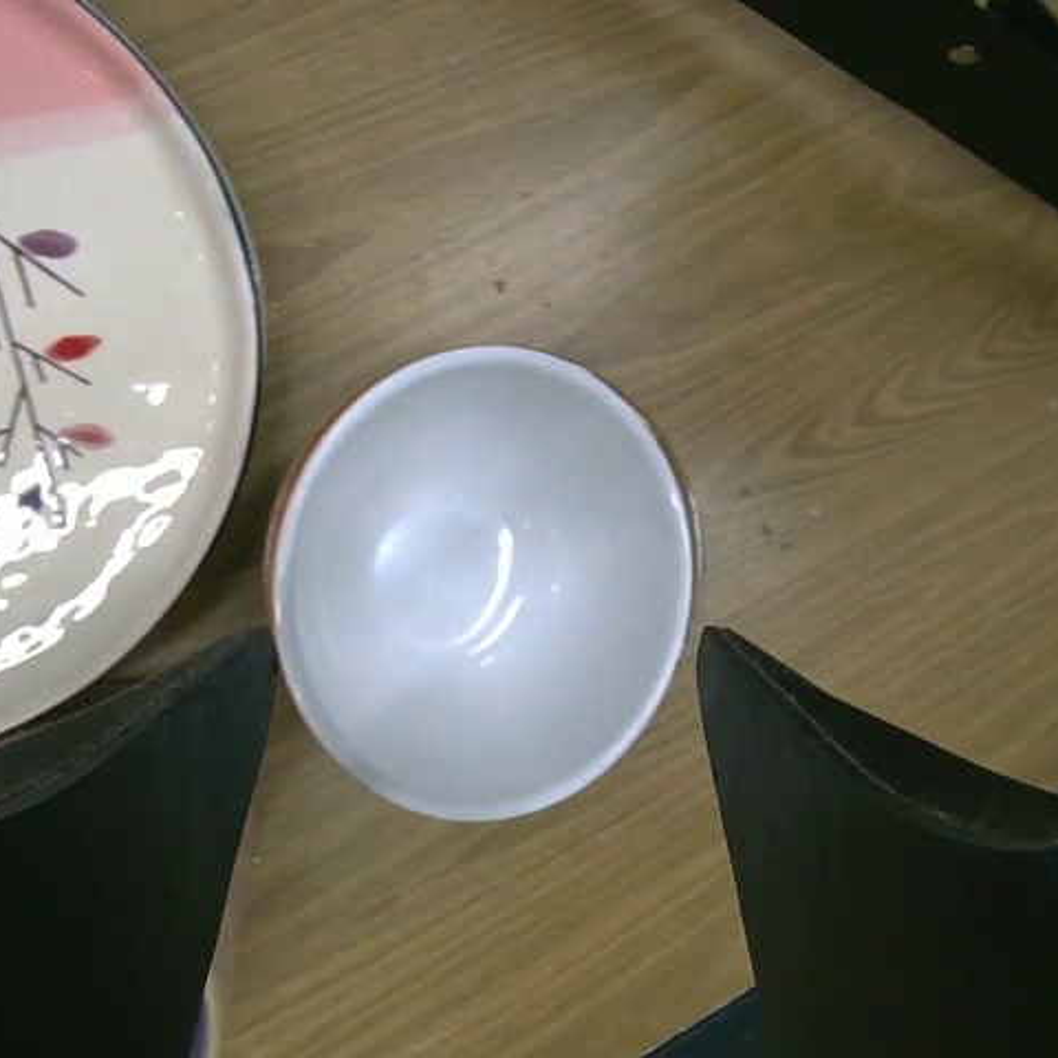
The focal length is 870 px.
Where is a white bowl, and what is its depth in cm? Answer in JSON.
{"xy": [483, 563], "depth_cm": 26.3}
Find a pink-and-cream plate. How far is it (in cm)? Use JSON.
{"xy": [38, 325], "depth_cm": 21.7}
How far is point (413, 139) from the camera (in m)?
0.28
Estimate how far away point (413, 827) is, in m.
0.30
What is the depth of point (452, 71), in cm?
27.6
